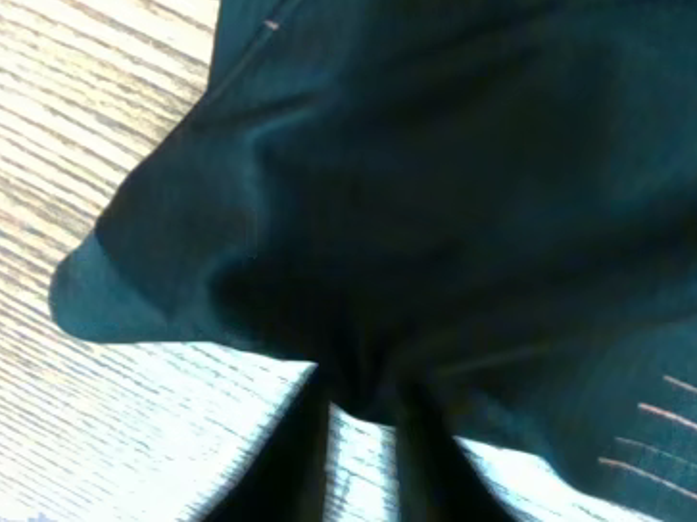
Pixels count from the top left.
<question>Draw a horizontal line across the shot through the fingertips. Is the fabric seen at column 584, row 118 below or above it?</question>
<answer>Above</answer>
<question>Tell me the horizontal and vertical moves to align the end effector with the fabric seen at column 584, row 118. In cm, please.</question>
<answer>Right 3.2 cm, then up 4.0 cm</answer>
